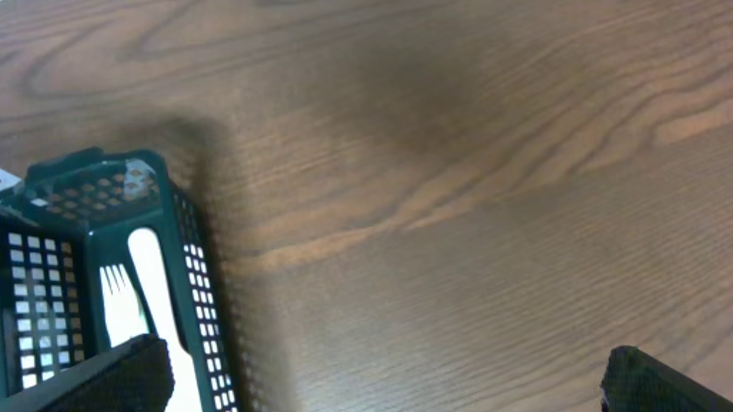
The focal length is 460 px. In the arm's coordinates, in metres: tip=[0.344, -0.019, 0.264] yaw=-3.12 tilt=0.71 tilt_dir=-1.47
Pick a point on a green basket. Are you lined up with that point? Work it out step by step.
Green basket: at (60, 221)
Where the gripper would land if lowered straight down: (407, 348)
Error right in the picture ≈ -0.267 m
Error up in the picture ≈ 0.091 m
Picture right, in the arm's axes = (cos(yaw), sin(yaw)) = (cos(-3.12), sin(-3.12)) = (-1.000, -0.022)
Picture up, in the arm's axes = (-sin(yaw), cos(yaw)) = (0.022, -1.000)
Move = error right × picture right + error up × picture up = -0.267 × (-1.000, -0.022) + 0.091 × (0.022, -1.000) = (0.269, -0.085) m
New position = tip + move = (0.344, -0.019) + (0.269, -0.085) = (0.613, -0.104) m
Distance to move = √(0.269² + (-0.085)²) = 0.282 m
Lined up (within 0.02 m)? 0.282 ≥ 0.02, so no
